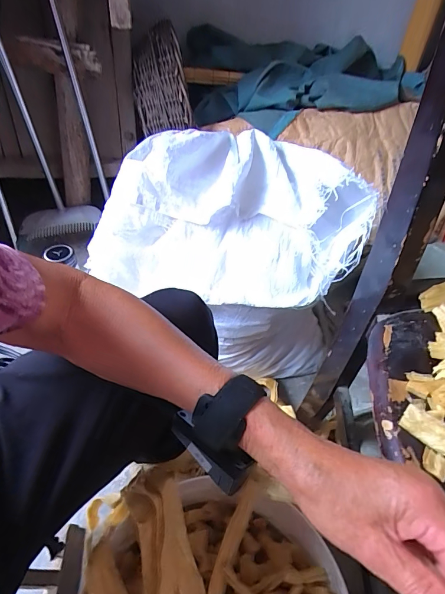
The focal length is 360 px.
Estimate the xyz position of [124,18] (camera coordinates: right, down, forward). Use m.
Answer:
(-0.178, -0.506, 0.654)

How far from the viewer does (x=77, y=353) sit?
28.1cm

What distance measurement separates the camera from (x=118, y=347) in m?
0.26

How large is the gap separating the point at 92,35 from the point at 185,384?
935 millimetres

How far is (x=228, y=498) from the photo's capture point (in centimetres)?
46.2

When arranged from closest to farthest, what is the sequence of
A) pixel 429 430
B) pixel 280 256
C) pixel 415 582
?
pixel 415 582, pixel 429 430, pixel 280 256

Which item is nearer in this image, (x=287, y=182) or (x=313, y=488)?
(x=313, y=488)

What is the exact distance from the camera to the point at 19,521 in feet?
0.90

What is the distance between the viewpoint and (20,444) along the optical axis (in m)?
0.30

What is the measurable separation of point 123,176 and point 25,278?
0.34 m

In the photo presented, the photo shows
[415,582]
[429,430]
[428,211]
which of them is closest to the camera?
[415,582]

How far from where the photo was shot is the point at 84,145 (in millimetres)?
904

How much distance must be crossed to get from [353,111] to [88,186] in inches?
29.65

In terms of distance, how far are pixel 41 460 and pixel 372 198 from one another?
0.48 metres

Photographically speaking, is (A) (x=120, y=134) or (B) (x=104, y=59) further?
(A) (x=120, y=134)

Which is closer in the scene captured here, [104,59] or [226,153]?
[226,153]

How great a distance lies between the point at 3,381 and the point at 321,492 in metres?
0.27

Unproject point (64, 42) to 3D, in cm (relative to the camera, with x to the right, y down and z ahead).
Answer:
(-32.7, -52.7, 74.6)

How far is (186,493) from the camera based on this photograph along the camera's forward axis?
0.43 m

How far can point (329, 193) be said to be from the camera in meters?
0.51

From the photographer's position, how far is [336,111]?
0.98 meters

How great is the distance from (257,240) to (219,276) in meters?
0.09

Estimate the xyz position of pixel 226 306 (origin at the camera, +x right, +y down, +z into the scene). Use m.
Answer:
(0.007, 0.014, 0.549)
